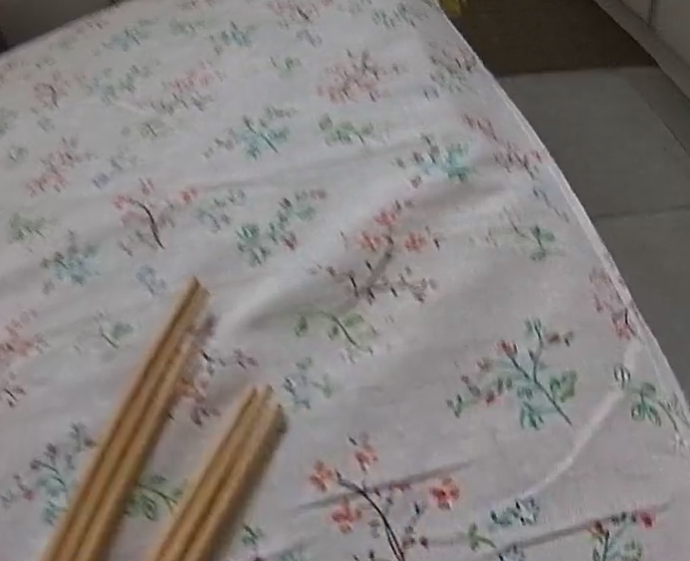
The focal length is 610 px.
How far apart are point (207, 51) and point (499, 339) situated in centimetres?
31.3

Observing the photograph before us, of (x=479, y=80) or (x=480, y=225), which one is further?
(x=479, y=80)

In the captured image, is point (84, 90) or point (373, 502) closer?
point (373, 502)

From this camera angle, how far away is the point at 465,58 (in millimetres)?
407

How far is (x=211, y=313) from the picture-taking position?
0.273 metres

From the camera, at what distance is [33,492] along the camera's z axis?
232mm

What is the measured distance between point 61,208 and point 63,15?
33.96 inches

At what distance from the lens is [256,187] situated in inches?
12.65

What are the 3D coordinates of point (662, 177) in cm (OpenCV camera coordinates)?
(40.4, -15.6, 71.7)

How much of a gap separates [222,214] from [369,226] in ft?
0.260

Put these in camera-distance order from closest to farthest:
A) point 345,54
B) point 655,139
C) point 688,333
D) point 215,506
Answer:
1. point 215,506
2. point 345,54
3. point 688,333
4. point 655,139

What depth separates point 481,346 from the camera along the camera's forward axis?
237 mm

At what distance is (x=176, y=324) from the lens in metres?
0.269

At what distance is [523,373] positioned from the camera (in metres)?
0.226

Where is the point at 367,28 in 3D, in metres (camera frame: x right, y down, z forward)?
(0.017, -0.178, 0.404)

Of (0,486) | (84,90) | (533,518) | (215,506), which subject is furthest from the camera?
(84,90)

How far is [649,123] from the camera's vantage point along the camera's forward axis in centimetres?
78.9

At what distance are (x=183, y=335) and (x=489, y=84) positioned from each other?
0.262m

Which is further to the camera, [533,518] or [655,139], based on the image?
[655,139]

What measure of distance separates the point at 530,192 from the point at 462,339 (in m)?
0.096

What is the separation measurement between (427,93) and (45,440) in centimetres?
27.5

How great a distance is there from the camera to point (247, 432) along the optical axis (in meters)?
0.228

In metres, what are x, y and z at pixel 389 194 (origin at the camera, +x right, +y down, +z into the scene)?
(0.021, -0.042, 0.297)
